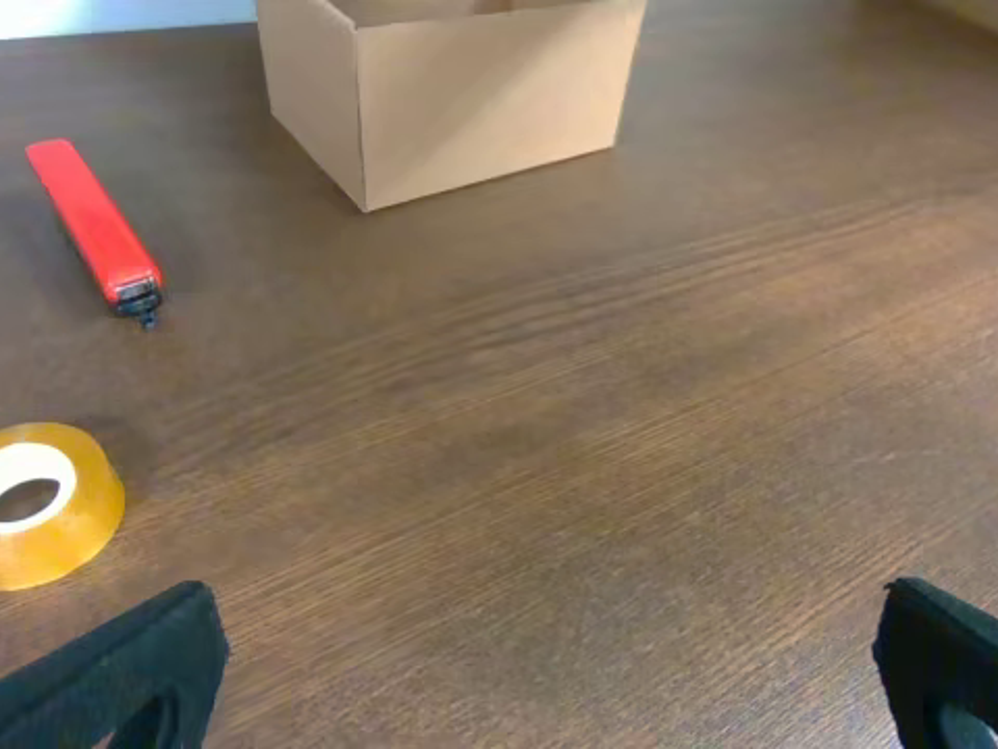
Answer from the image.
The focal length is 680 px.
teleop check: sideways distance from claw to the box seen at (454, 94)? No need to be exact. Left by 6 centimetres
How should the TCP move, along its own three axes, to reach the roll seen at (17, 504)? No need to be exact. Left by 19 centimetres, then down by 7 centimetres, then forward by 12 centimetres
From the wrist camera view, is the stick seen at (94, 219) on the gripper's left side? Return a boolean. True
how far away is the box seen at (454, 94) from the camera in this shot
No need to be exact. 36 centimetres
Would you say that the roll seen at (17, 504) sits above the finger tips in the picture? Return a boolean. True
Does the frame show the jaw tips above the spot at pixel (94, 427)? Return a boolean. False
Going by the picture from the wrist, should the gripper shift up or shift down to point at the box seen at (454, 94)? Up
